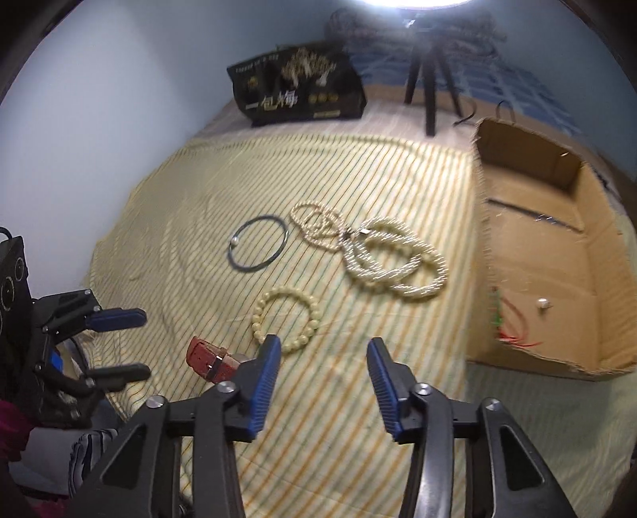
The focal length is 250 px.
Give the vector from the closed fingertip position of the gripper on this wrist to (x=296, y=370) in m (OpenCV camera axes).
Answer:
(-0.019, 0.036, 0.051)

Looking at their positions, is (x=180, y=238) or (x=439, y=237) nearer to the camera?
(x=439, y=237)

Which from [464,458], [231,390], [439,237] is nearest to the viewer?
[231,390]

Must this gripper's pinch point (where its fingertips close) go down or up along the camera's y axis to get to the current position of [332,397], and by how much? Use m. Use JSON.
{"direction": "down", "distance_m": 0.052}

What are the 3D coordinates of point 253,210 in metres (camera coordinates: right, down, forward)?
(-0.081, -0.080, 0.281)

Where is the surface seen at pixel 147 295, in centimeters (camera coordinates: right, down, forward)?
(-22.7, 2.4, 26.4)

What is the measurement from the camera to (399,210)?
0.230 m

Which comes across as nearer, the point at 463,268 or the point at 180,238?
the point at 463,268

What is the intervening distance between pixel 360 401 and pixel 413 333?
0.209 ft

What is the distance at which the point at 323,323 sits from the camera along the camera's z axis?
19.4 cm

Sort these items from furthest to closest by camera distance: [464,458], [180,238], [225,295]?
1. [180,238]
2. [225,295]
3. [464,458]

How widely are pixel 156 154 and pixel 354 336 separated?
590 mm

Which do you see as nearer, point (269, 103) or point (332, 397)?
point (332, 397)

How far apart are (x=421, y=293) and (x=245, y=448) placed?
0.618 ft

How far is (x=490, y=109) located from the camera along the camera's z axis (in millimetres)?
312

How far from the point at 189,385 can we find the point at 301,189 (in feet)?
0.810

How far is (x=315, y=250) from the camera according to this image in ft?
0.750

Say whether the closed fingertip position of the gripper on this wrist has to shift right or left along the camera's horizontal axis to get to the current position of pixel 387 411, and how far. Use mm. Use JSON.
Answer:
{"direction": "right", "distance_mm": 23}

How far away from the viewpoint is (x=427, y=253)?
0.192 meters

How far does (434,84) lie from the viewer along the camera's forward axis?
9.71 inches

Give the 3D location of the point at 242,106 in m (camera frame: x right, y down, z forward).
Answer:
(-0.152, -0.333, 0.378)

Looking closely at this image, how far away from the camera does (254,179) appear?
1.027ft

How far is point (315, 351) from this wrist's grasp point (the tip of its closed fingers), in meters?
0.060

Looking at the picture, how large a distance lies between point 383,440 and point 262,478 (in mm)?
101

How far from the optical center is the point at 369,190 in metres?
0.253

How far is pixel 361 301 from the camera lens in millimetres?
195

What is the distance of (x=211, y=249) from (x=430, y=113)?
0.362 meters
